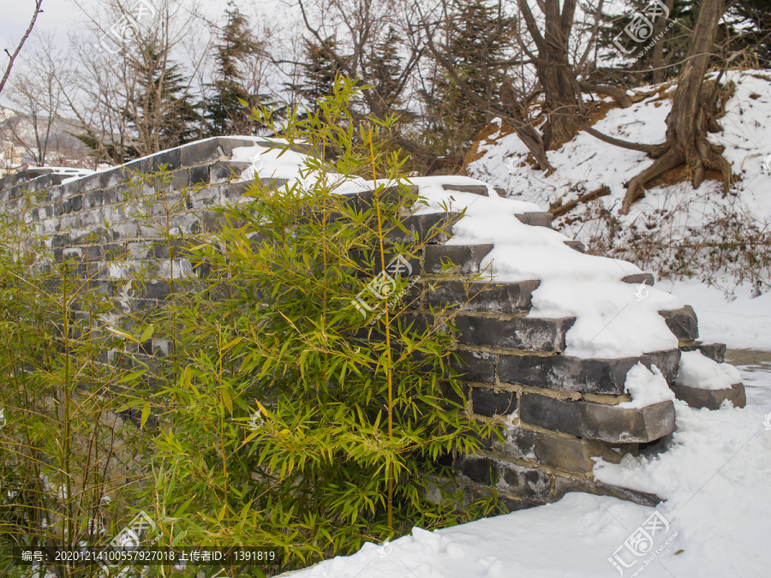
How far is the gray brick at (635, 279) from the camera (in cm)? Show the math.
Edge pixels: (622, 277), (653, 281)
Real span ≈ 15.0 cm
Span in the image = √((653 - 622)² + (281 - 277)²) = 31 px
Focal length ≈ 500 px
Distance from the camera = focal length × real span / span in the image = 500 × 15.0 / 31 = 241.9 cm
